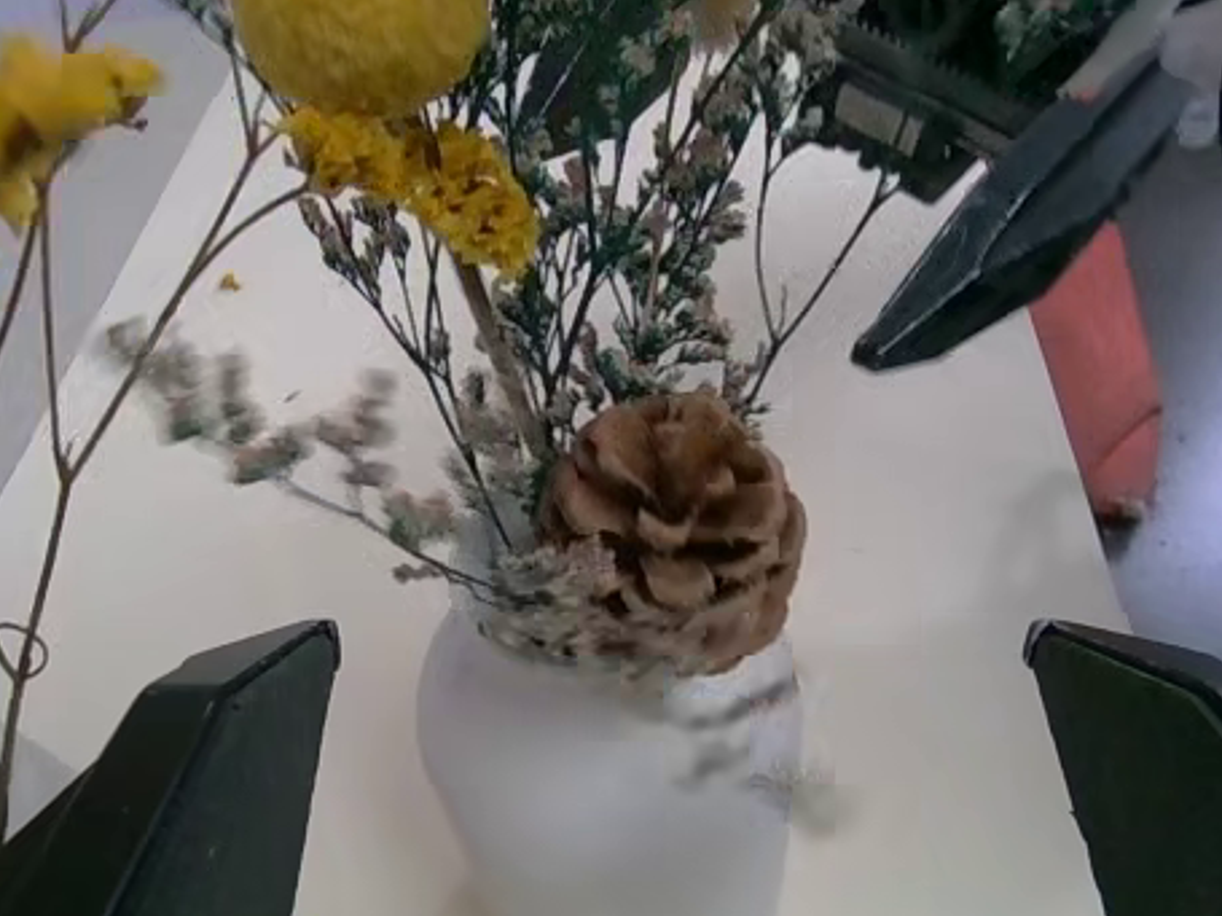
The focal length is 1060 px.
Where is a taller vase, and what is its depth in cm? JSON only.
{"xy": [621, 823], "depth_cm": 21.8}
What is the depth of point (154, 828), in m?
0.065
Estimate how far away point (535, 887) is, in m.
0.237
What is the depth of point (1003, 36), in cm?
15.8
